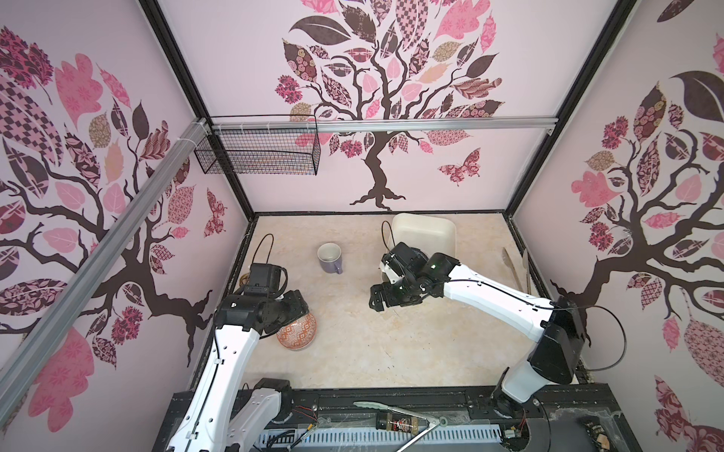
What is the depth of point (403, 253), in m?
0.620
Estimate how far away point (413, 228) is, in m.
1.149
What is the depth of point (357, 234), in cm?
116.1
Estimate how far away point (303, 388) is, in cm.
79.7
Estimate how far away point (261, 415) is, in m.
0.564
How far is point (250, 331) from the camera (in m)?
0.469
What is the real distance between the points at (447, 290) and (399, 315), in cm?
42.0
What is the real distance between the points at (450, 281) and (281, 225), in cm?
87.2
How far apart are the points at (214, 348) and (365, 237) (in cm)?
76.1
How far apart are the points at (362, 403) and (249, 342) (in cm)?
42.5
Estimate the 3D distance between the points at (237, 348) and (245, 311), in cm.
6.2
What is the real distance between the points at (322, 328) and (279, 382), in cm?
24.7
